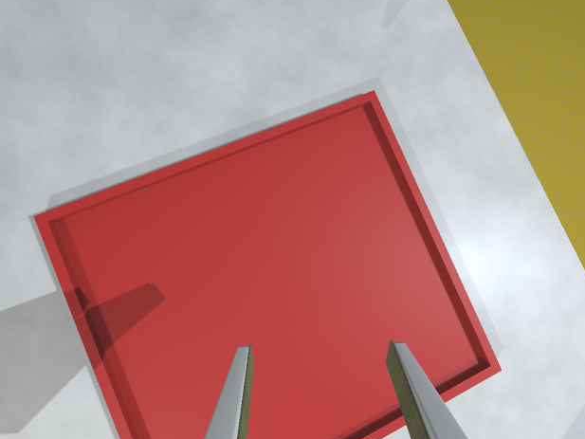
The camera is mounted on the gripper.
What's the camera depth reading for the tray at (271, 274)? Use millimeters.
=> ~237 mm
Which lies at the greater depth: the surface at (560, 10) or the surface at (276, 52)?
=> the surface at (560, 10)
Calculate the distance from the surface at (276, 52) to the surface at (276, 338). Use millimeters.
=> ~252 mm
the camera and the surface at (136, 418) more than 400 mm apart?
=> nope
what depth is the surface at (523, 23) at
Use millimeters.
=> ~1059 mm
